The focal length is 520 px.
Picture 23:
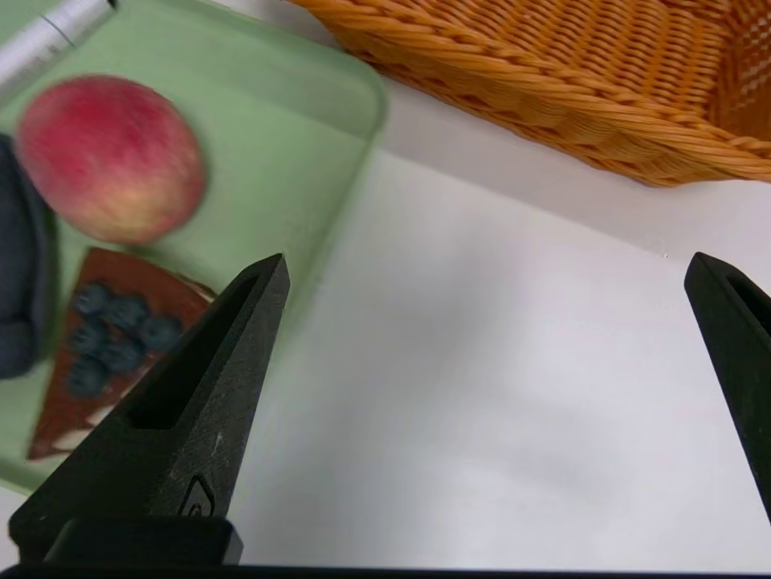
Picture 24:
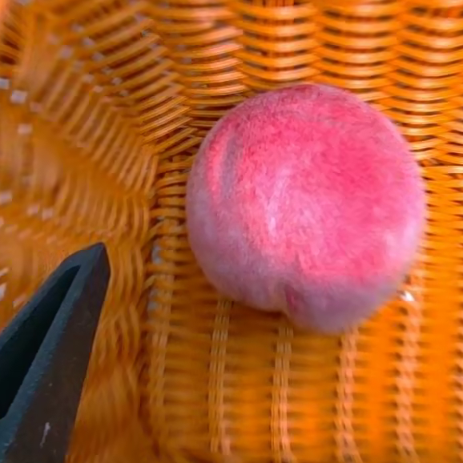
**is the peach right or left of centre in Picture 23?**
left

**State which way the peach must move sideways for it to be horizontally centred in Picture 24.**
left

